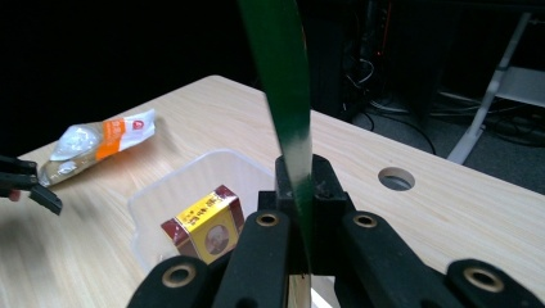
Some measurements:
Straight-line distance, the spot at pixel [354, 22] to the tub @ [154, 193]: 144 cm.
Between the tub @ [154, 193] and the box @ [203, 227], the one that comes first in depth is the box.
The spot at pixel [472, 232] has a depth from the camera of 32 cm.
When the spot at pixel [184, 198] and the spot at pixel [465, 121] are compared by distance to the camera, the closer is the spot at pixel [184, 198].
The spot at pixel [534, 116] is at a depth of 158 cm.
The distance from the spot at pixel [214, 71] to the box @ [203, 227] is 109 cm.
